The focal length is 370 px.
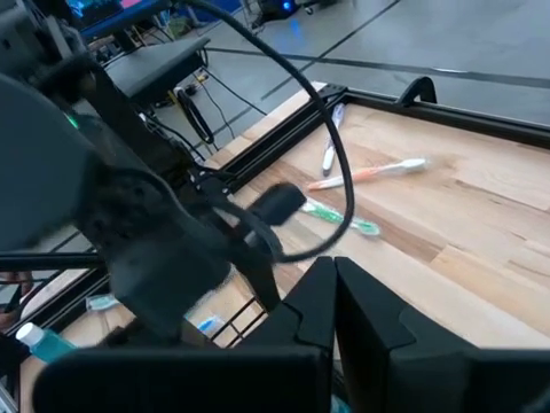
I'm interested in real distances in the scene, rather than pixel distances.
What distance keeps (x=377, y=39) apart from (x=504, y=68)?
1.290 meters

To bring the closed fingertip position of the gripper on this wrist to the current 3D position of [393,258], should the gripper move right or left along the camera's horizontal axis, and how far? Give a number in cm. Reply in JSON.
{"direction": "right", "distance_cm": 12.4}

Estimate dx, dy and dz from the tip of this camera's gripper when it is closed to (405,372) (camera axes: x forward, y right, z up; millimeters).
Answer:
(-56, 1, -5)

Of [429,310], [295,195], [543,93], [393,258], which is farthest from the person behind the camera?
[543,93]

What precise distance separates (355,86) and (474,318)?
2583mm

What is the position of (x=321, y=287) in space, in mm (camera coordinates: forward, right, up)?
(82, 10, -18)

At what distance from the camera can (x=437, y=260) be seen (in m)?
0.406

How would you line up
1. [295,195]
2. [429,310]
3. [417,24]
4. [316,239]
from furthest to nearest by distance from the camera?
1. [417,24]
2. [316,239]
3. [429,310]
4. [295,195]

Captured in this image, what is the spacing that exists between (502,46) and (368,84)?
2.909 feet

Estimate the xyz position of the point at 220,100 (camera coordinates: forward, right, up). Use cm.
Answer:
(350.1, -49.7, 98.3)

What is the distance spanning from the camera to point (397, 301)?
7.4cm

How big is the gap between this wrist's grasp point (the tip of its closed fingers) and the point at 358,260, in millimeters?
361

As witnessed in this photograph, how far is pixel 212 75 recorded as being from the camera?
403.9cm

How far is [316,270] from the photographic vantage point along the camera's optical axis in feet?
0.306

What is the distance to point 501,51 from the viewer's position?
230.2 cm

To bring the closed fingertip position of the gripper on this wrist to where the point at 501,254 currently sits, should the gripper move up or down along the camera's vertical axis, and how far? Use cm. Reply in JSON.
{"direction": "down", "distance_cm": 3.2}

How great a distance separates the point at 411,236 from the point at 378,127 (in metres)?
0.261

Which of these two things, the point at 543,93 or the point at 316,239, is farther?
the point at 543,93

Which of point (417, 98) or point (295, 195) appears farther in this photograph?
point (417, 98)

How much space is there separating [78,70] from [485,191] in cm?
43.9

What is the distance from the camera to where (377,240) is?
464 mm

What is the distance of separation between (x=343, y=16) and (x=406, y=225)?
408.6cm

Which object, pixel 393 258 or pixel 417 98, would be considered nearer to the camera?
pixel 393 258

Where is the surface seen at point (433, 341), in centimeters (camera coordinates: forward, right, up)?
(5.9, 2.6, -2.2)

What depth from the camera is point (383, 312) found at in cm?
7.0

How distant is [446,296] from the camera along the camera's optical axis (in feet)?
1.222

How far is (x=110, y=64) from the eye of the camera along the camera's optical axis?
1379mm
